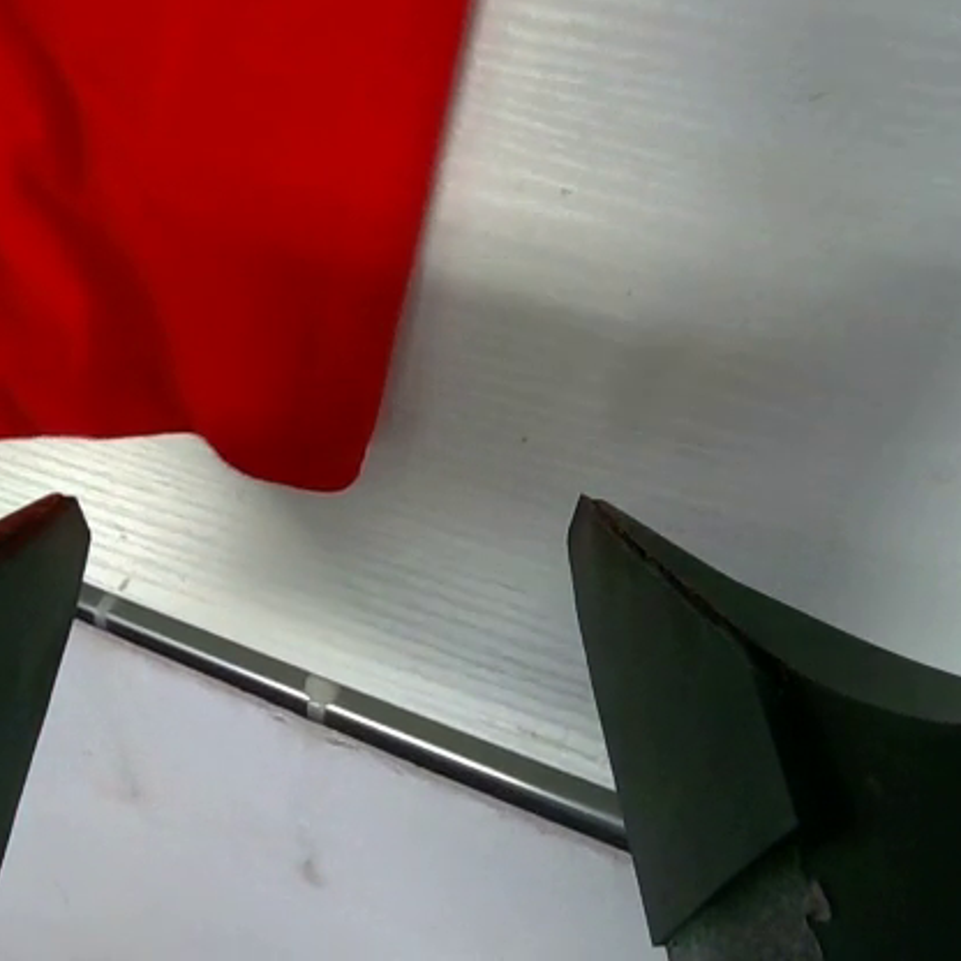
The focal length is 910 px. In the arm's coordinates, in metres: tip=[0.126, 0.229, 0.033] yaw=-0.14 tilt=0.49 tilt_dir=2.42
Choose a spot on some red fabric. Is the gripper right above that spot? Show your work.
Red fabric: at (84, 118)
Going straight down, the gripper lands at: (374, 456)
Offset right in the image ≈ -0.053 m
Offset up in the image ≈ 0.054 m
Image right, in the arm's axes = (cos(yaw), sin(yaw)) = (cos(-0.14), sin(-0.14)) = (0.990, -0.140)
Image up, in the arm's axes = (-sin(yaw), cos(yaw)) = (0.140, 0.990)
Move = offset right · image right + offset up · image up = -0.053 · (0.990, -0.140) + 0.054 · (0.140, 0.990) = (-0.045, 0.061) m
Target = tip + move = (0.126, 0.229) + (-0.045, 0.061) = (0.081, 0.290) m
Length of the move = √((-0.045)² + 0.061²) = 0.076 m
Lined up (within 0.02 m)? 0.076 ≥ 0.02, so no
